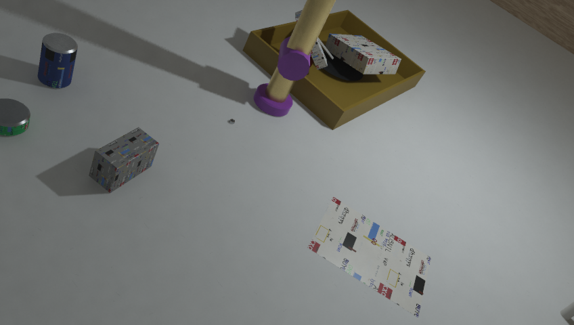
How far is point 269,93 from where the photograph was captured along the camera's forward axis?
4.966 ft

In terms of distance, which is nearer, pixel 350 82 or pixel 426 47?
pixel 350 82

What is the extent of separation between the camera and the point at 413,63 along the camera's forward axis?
2009mm

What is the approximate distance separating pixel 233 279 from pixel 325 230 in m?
0.302

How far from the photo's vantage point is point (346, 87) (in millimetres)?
1818

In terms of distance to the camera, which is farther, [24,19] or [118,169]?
[24,19]

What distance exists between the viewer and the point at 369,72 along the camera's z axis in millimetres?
1798

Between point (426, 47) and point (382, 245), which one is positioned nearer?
point (382, 245)

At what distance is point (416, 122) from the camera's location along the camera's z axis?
1854mm

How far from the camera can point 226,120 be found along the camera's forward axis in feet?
4.687

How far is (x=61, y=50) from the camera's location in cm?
118.1

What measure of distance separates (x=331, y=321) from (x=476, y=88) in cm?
152.6

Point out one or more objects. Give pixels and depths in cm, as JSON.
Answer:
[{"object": "box", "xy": [123, 159], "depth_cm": 107.8}, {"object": "can", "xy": [57, 60], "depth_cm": 119.2}]

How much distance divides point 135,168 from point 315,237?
17.40 inches

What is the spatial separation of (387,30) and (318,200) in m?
1.242

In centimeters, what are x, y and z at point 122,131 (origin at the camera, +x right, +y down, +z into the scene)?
(-38.5, -7.3, 124.1)

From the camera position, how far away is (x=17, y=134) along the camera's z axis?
3.617 feet

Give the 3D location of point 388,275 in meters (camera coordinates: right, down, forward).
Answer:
(0.241, 0.268, 1.267)
